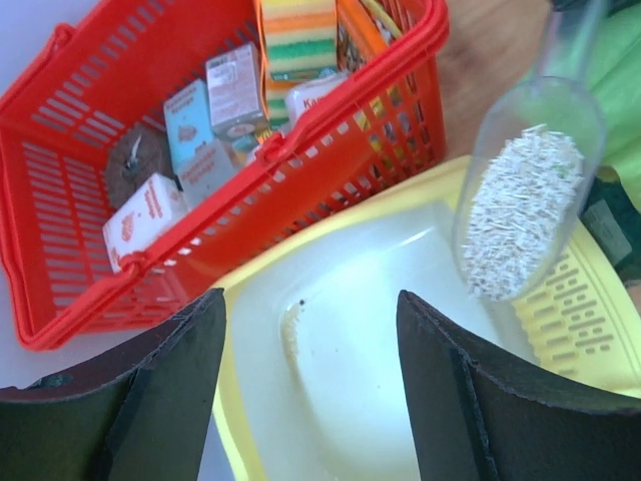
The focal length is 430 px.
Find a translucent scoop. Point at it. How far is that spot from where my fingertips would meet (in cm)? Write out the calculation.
Where the fingertips would meet: pixel (310, 295), depth: about 14.9 cm
Translucent scoop: pixel (549, 104), depth: about 21.2 cm
Ahead = object depth - fingertip depth = 21.2 - 14.9 = 6.3 cm
Right of the fingertips: about 11.7 cm
Down from the fingertips: about -8.6 cm
Distance = sqrt(ahead^2 + right^2 + down^2) = sqrt(6.3^2 + 11.7^2 + (-8.6)^2) = 15.8 cm
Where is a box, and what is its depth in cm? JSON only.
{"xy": [186, 105], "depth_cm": 55.1}
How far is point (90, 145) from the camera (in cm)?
58.3
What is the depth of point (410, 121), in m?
0.379
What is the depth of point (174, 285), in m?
0.432
